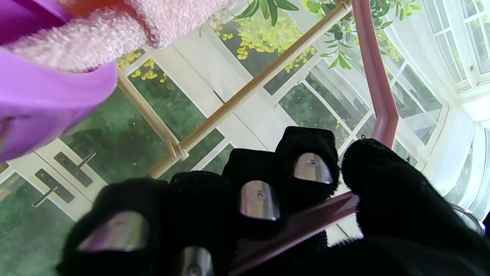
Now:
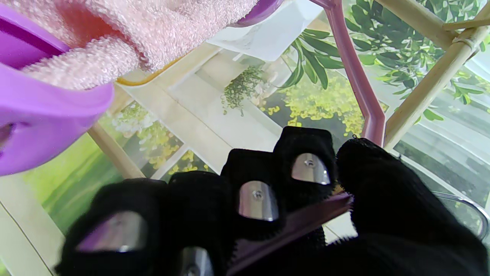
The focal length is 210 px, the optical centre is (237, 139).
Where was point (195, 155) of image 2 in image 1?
[155, 65]
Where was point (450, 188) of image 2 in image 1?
[337, 116]
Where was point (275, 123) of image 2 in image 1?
[227, 49]
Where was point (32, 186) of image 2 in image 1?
out of view
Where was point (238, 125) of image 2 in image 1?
[196, 44]
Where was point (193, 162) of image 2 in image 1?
[154, 69]
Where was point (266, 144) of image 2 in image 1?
[217, 65]
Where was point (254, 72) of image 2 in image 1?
out of view
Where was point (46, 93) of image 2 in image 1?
moved
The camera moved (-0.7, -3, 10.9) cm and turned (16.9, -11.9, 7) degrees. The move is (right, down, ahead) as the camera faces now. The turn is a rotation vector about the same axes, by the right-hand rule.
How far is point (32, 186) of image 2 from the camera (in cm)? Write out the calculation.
Match in image 1: out of view, so can't triangulate
Estimated depth ≈ 32.1 cm
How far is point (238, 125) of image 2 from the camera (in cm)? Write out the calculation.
Match in image 1: (196, 44)
Lens distortion: small
Corrected for the turn = (196, 44) rotated by (-16.9, 11.9, -7) degrees = (235, 115)
Parallax in y = 115 − 125 = -10 px
Pixels from centre = 115 − 139 = -24 px
Depth = (focal length × move down − pixels from centre × move ahead) ÷ parallax = (210 × (-3) − (-24) × 10.9) ÷ (-10) = (-630 − (-261.6)) ÷ (-10) = -368.4 ÷ (-10) = 36.8 cm
